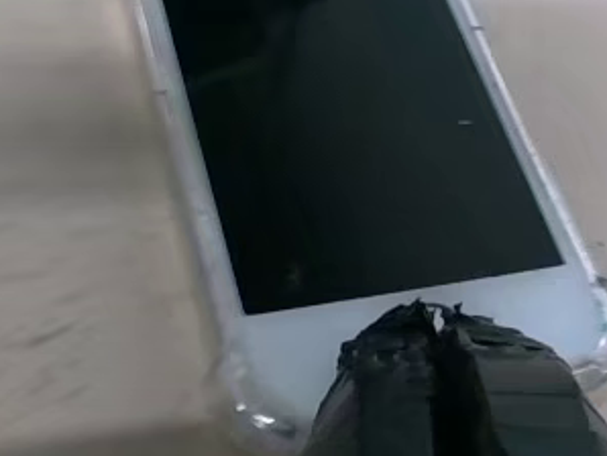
(1) Estimate how far from the lens the point at (43, 1) is. [millimeters]
Solution: 126 mm.
(2) Looking at this photo, what's the depth of the point at (502, 49) (millimeters)?
Solution: 147 mm.
(3) How much distance lies between the point at (487, 359) and the point at (29, 349), point to point (millimeters)?
Solution: 56 mm.
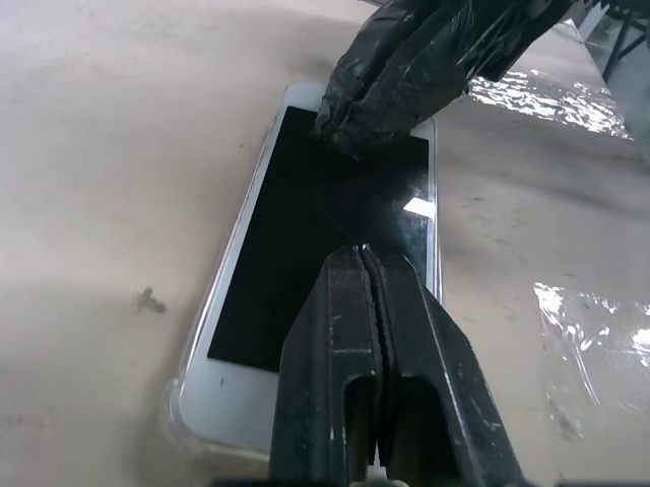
(4) Estimate how far from the lens the point at (47, 67) is. [millimeters]
Solution: 130 mm.
(5) Looking at this photo, what's the depth of the point at (631, 226) (millimeters)?
Solution: 135 mm.
(6) How much distance lies between the point at (47, 67) and the point at (483, 281), point to point (millimeters)?
Solution: 153 mm.
